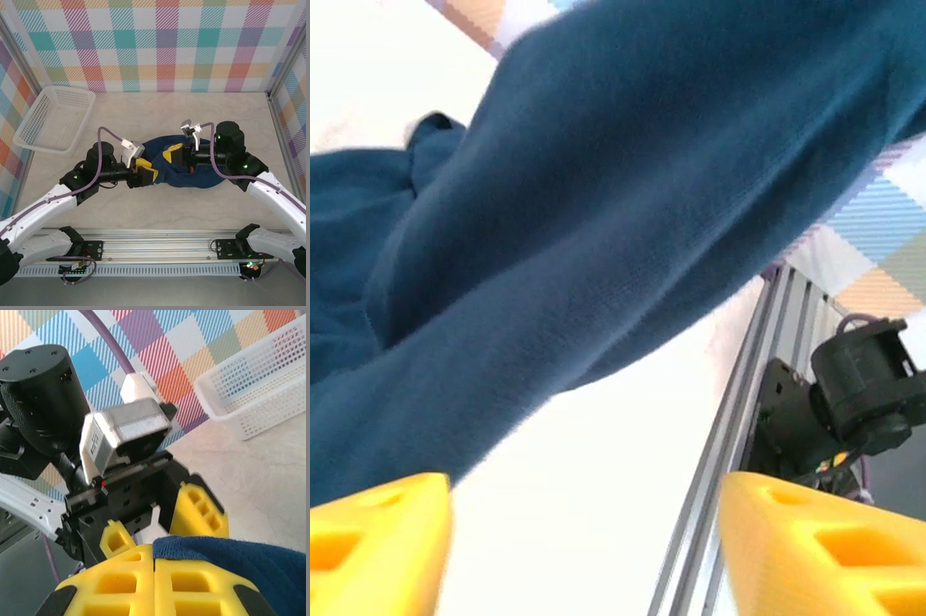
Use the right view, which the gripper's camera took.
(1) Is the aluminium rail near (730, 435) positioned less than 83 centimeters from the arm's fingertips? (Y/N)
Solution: Y
